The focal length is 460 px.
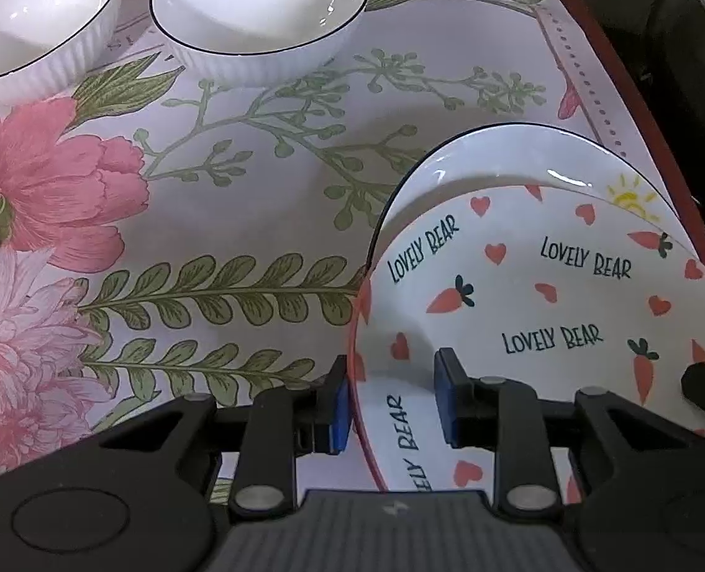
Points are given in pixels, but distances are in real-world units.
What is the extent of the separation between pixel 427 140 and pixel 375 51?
7.8cm

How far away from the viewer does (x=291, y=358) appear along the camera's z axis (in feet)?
0.693

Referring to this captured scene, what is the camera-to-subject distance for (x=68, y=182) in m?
0.219

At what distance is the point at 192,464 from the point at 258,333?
0.137 meters

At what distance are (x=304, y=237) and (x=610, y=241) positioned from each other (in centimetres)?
15.5

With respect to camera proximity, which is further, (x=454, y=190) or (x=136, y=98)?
(x=136, y=98)

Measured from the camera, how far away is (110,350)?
19.8 centimetres

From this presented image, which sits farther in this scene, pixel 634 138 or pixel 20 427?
pixel 634 138

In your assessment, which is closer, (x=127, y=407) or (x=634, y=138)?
(x=127, y=407)

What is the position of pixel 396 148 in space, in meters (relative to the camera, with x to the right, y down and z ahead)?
(0.025, -0.078, 0.255)

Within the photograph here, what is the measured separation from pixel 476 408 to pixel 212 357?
0.460ft

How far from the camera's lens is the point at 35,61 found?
0.568ft

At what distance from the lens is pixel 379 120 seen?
0.854ft

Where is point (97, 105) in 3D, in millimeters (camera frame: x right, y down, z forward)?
(-158, -106, 236)

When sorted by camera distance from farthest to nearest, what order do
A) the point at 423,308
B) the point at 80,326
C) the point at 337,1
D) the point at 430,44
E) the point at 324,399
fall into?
1. the point at 430,44
2. the point at 337,1
3. the point at 80,326
4. the point at 423,308
5. the point at 324,399

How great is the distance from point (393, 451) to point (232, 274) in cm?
12.2

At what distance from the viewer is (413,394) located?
0.154 metres

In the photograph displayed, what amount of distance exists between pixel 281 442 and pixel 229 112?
21.8 centimetres

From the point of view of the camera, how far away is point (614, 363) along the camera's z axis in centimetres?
18.4

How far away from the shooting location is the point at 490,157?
20.9 centimetres

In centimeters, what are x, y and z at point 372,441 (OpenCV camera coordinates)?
(0.6, 4.7, 13.6)

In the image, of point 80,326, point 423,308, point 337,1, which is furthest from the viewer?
point 337,1

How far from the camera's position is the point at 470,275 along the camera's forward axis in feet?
0.622
